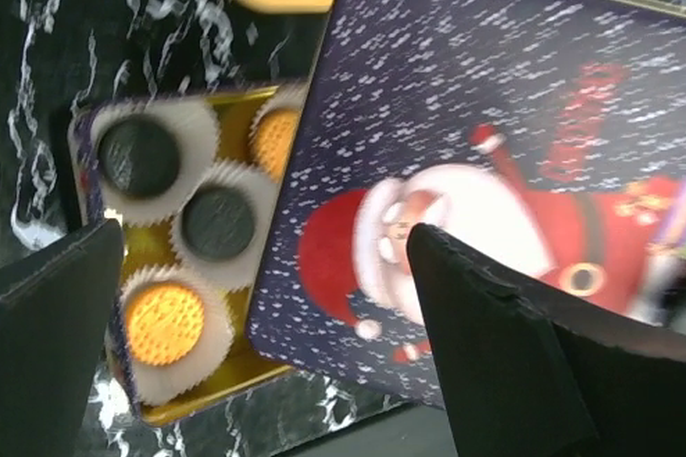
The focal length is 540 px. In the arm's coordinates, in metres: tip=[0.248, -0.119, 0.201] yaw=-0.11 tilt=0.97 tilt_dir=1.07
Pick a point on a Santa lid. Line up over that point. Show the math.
Santa lid: pixel (328, 275)
Spot straight below the gripper: (117, 200)
Gap right in the picture ≈ 0.050 m
Gap up in the picture ≈ -0.023 m
Picture right, in the arm's axes = (cos(yaw), sin(yaw)) = (cos(-0.11), sin(-0.11)) = (0.994, -0.110)
Picture up, in the arm's axes = (-sin(yaw), cos(yaw)) = (0.110, 0.994)
Move = gap right × picture right + gap up × picture up = 0.050 × (0.994, -0.110) + (-0.023) × (0.110, 0.994) = (0.047, -0.028) m
Goal = tip + move = (0.248, -0.119) + (0.047, -0.028) = (0.295, -0.147) m
Length of the move = √(0.047² + (-0.028)²) = 0.055 m
Lined up before the move (within 0.02 m)? 0.055 ≥ 0.02, so no
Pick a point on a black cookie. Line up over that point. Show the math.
Black cookie: pixel (139, 154)
Spot straight below the gripper: (117, 200)
Gap right in the picture ≈ 0.013 m
Gap up in the picture ≈ 0.026 m
Picture right, in the arm's axes = (cos(yaw), sin(yaw)) = (cos(-0.11), sin(-0.11)) = (0.994, -0.110)
Picture up, in the arm's axes = (-sin(yaw), cos(yaw)) = (0.110, 0.994)
Move = gap right × picture right + gap up × picture up = 0.013 × (0.994, -0.110) + 0.026 × (0.110, 0.994) = (0.016, 0.024) m
Goal = tip + move = (0.248, -0.119) + (0.016, 0.024) = (0.264, -0.095) m
Length of the move = √(0.016² + 0.024²) = 0.029 m
Lined up before the move (within 0.02 m)? 0.029 ≥ 0.02, so no
